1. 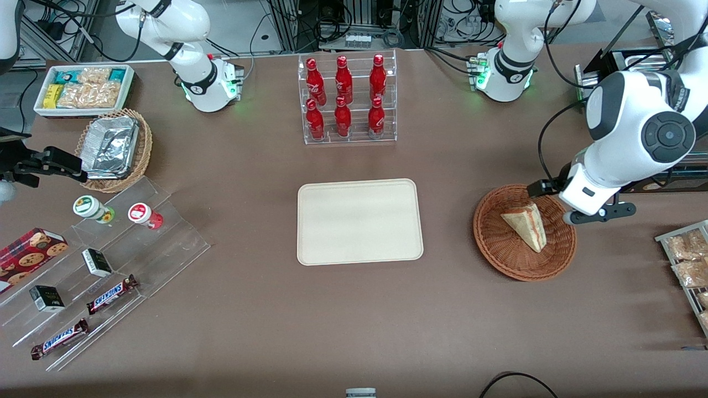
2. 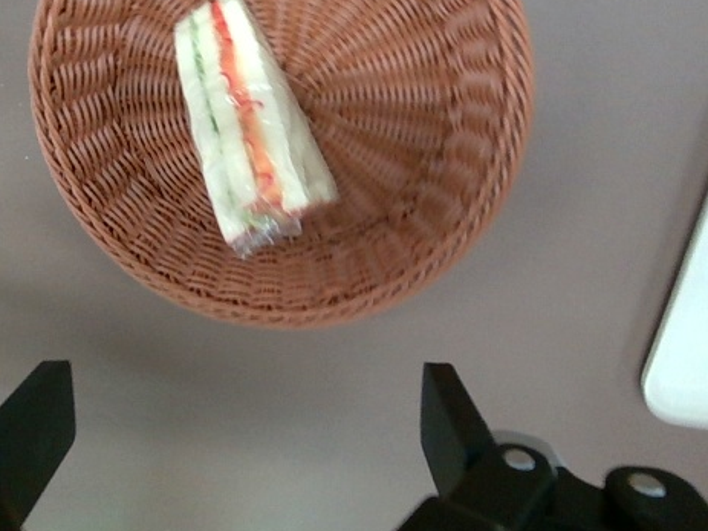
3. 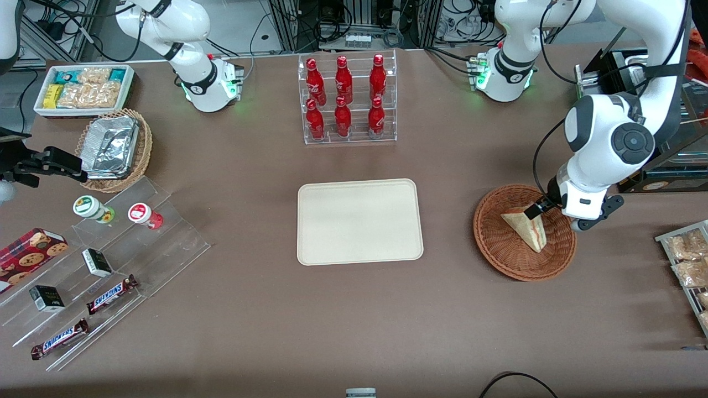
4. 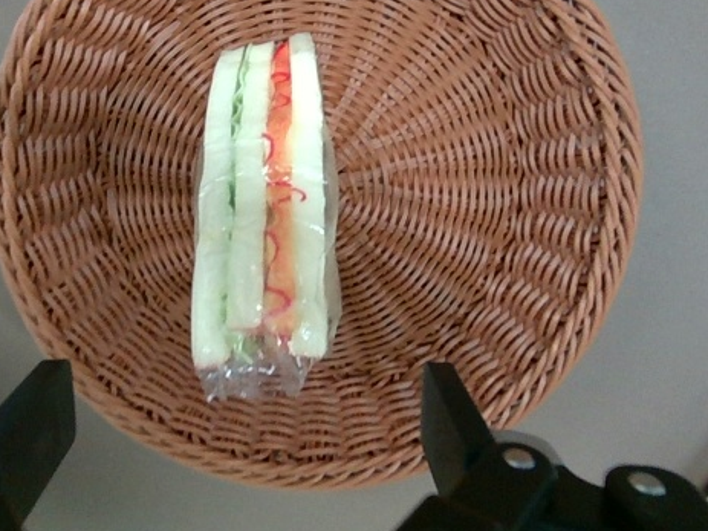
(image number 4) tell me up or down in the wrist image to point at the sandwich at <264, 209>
Up
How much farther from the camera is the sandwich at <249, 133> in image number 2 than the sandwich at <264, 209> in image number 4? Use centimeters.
7.9cm
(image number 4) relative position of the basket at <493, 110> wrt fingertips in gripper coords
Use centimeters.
Right: 11.1cm / up: 6.4cm / forward: 14.3cm
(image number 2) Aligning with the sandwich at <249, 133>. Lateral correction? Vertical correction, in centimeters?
Left: 1.1cm / up: 5.2cm
